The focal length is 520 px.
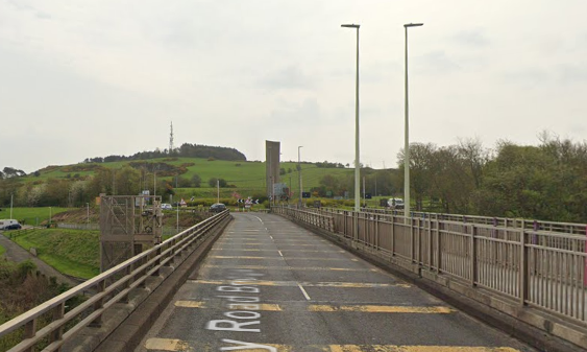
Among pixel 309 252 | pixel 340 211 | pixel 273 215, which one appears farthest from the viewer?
pixel 273 215

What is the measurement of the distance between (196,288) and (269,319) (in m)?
3.60

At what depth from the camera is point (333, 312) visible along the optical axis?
9.78 metres

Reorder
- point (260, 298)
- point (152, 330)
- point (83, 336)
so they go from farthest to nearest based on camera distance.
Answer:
1. point (260, 298)
2. point (152, 330)
3. point (83, 336)

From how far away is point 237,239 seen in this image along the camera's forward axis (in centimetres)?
2905

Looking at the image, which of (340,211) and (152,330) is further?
(340,211)

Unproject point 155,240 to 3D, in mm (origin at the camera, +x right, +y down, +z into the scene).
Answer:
(-7957, 3819, 29969)

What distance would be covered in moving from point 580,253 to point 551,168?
127 ft

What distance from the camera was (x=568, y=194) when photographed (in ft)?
133

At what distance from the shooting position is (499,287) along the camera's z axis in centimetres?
933

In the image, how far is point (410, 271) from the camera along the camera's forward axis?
46.8 ft

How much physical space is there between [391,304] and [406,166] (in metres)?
13.6

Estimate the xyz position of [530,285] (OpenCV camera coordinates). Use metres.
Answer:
(3.88, 1.81, 8.34)

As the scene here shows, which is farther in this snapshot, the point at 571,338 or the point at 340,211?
the point at 340,211

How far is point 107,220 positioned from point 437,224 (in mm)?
25388

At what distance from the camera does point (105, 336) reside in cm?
672

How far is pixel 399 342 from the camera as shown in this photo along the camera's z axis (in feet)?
25.1

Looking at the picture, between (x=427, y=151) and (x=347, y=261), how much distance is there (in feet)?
137

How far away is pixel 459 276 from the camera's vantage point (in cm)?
1120

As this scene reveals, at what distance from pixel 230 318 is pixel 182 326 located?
99 cm

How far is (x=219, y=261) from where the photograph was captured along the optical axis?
18.1 metres

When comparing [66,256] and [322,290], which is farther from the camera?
[66,256]

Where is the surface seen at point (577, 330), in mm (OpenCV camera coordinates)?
(3779, 2066, 6734)
